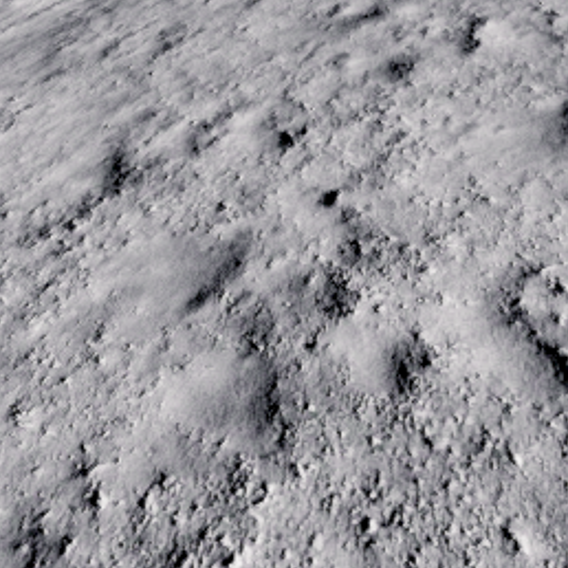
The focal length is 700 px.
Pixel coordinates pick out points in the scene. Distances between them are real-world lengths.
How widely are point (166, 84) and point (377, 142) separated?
3651mm

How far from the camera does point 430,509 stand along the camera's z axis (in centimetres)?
520

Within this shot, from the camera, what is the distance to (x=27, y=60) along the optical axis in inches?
468

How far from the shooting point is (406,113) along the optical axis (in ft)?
29.4

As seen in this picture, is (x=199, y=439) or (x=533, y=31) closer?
(x=199, y=439)

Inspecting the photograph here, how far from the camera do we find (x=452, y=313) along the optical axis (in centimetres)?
646

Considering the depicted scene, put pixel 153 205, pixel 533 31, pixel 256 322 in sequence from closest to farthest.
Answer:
pixel 256 322
pixel 153 205
pixel 533 31

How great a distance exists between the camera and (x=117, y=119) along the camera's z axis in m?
9.68

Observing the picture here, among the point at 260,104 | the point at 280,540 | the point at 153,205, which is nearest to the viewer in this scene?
the point at 280,540

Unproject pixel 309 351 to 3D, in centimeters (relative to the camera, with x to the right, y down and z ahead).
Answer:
(16, 51, 624)

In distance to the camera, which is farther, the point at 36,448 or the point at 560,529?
the point at 36,448

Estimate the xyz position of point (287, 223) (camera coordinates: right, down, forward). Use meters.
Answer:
(0.00, -0.65, 7.54)

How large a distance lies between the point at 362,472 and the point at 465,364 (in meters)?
1.27

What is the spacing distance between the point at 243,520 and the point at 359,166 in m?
4.35

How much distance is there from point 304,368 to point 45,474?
2.20m

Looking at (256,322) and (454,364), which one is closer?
(454,364)

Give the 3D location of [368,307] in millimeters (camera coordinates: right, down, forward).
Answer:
(678, 153, 6571)

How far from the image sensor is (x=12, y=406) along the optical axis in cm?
594

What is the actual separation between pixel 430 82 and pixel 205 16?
197 inches

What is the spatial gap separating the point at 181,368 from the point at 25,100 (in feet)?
21.5

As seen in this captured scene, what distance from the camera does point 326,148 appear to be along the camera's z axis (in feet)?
28.0

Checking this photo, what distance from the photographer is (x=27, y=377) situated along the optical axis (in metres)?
6.18

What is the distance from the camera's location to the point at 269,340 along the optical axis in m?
6.36
